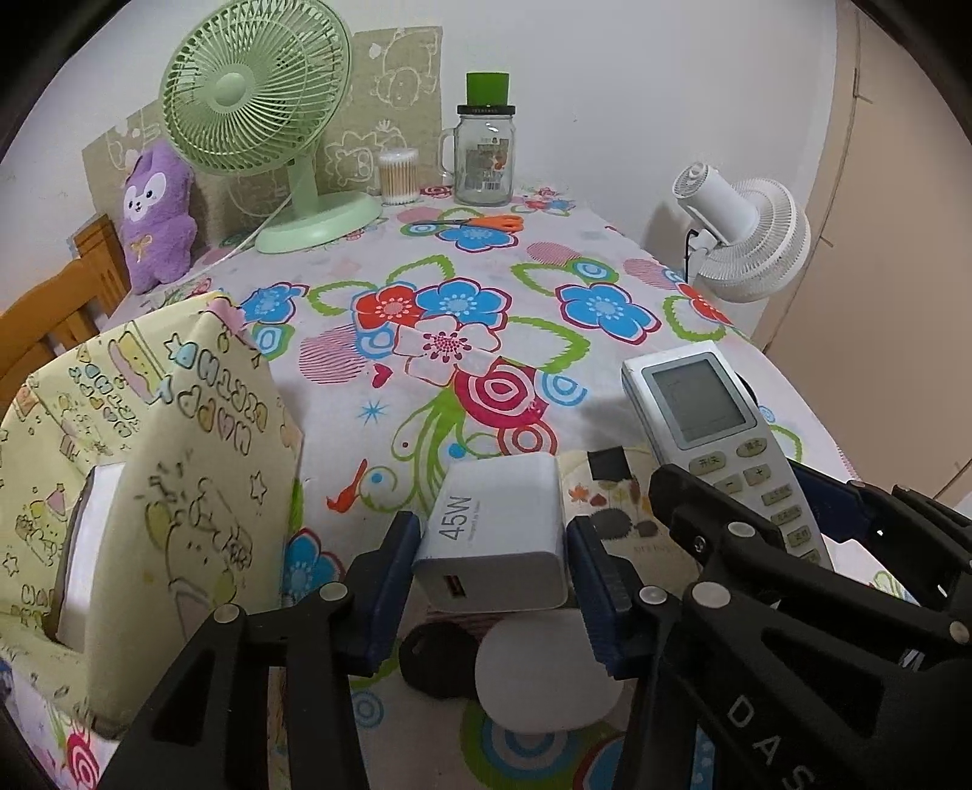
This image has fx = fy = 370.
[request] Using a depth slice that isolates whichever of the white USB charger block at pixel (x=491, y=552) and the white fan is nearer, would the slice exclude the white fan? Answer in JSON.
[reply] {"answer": "yes"}
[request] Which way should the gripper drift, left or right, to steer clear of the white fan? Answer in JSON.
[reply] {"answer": "left"}
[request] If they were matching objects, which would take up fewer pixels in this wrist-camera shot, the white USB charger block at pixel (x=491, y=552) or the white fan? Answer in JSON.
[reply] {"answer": "the white fan"}
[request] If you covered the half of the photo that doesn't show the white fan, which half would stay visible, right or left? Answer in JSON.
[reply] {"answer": "right"}
